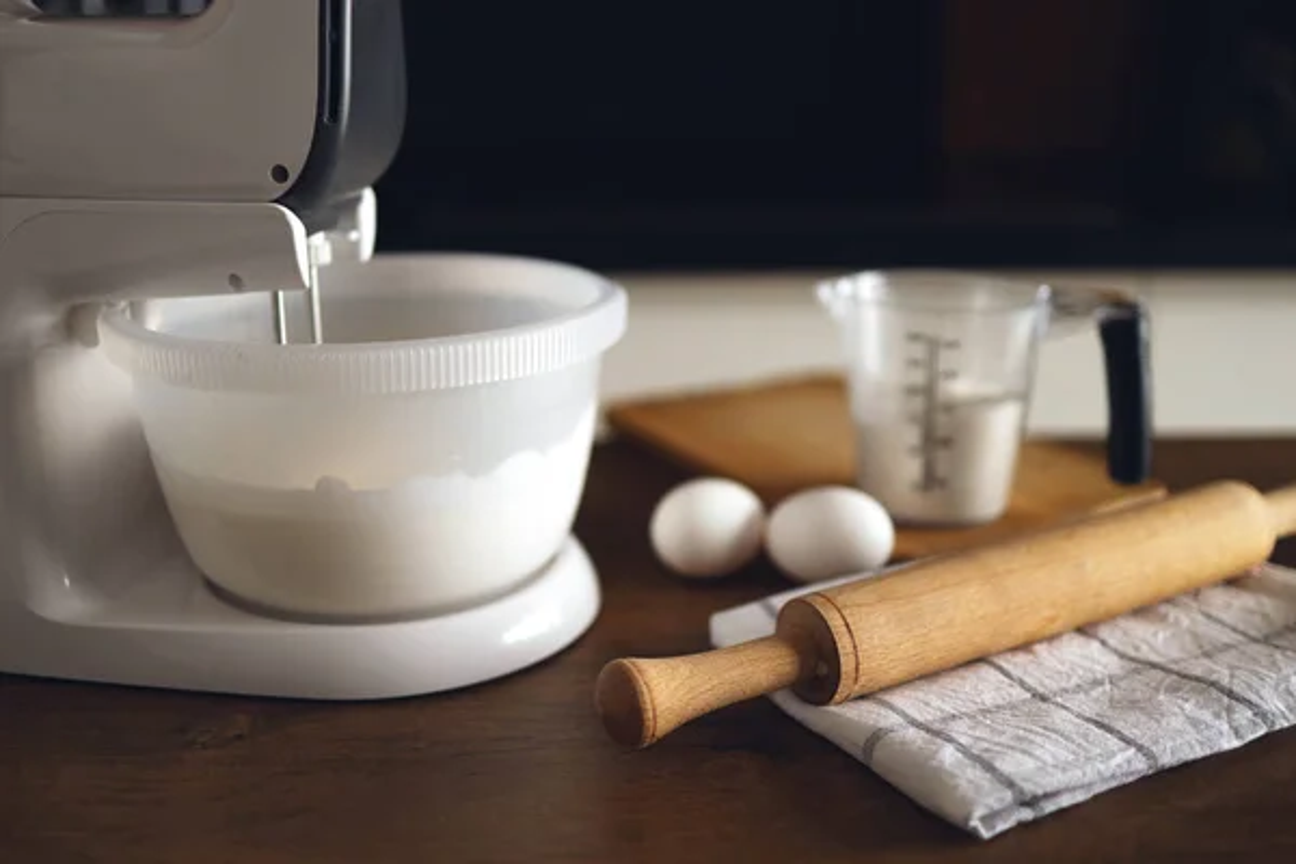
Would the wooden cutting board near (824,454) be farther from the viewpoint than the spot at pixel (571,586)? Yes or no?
Yes.
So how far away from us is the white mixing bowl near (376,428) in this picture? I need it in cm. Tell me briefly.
About 89.5 cm.
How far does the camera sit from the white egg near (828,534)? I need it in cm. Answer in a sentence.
The depth is 102.7 cm.
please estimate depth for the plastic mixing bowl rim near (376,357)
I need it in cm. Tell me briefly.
About 87.5 cm.
